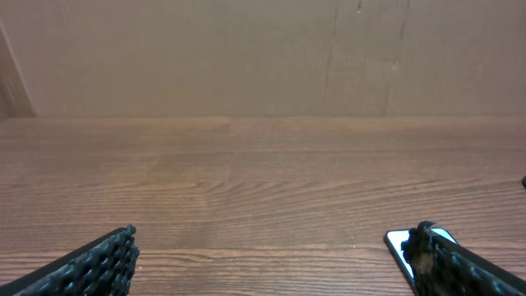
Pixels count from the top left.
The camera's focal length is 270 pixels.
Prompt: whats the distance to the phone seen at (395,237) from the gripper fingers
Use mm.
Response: roughly 267 mm

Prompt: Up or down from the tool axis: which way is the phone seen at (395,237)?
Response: down

